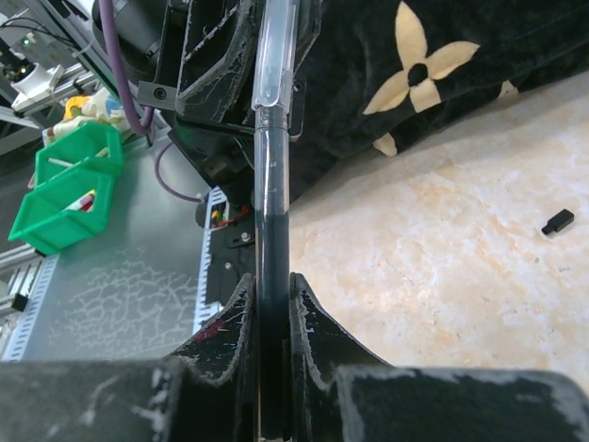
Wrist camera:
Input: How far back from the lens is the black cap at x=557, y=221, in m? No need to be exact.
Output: Approximately 0.44 m
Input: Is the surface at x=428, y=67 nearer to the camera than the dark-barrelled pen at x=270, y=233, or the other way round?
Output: The dark-barrelled pen at x=270, y=233
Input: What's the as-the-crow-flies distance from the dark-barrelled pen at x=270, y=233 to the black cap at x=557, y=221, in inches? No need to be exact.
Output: Approximately 17 in
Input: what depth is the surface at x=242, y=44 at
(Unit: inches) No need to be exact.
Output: Approximately 5 in
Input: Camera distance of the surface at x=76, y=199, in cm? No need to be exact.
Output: Approximately 83 cm
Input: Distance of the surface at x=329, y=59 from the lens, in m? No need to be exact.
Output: Approximately 0.51 m
